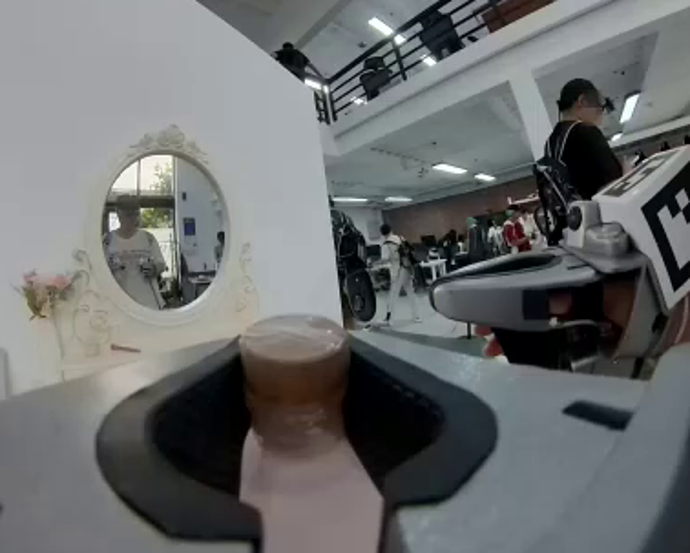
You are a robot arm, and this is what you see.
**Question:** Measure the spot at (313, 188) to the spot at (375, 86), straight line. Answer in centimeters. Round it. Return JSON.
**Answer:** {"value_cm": 299}

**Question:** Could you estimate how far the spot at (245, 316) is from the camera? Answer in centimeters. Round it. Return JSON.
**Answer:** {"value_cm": 106}

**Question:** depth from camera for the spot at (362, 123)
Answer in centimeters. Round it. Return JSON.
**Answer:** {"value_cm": 331}

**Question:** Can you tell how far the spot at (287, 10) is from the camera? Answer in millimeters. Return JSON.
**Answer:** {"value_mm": 3315}

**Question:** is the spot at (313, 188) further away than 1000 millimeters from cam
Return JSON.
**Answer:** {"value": true}

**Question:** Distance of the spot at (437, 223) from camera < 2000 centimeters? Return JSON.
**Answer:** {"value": true}

